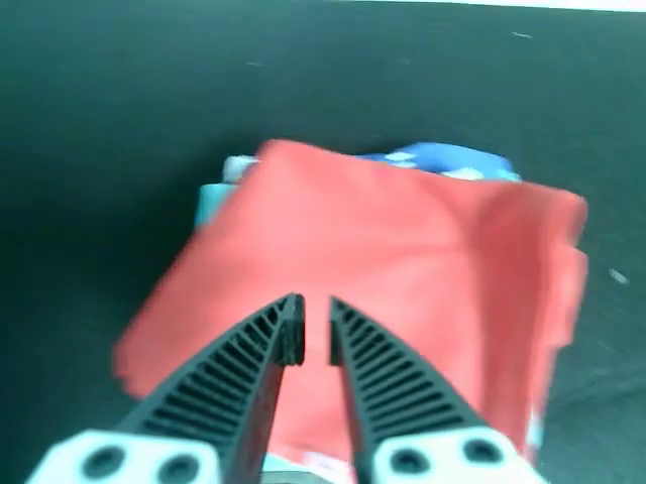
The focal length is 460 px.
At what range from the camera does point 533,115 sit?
339 mm

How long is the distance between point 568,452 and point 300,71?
0.992ft

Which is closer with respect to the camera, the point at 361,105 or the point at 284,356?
the point at 284,356

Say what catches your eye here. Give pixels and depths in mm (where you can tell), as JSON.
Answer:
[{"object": "blue patterned shirt", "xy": [443, 159], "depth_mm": 297}, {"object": "red shirt", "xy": [403, 243]}]

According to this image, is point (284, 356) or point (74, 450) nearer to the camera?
point (74, 450)

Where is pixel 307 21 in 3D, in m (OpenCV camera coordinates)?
(-0.008, -0.158, 0.339)

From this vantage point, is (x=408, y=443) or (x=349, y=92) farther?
(x=349, y=92)

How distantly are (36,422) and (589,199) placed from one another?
14.85 inches

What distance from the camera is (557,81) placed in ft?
1.147

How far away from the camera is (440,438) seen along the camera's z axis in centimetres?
7.8

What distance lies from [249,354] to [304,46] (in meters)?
0.280

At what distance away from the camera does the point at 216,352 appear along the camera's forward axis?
0.103 metres

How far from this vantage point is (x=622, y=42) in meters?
0.366

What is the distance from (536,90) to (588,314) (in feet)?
0.547

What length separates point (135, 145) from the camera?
0.300 meters

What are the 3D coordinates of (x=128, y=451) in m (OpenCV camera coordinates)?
(-0.030, 0.035, 0.074)

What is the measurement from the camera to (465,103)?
0.336 metres

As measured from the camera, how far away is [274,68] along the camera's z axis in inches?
12.84
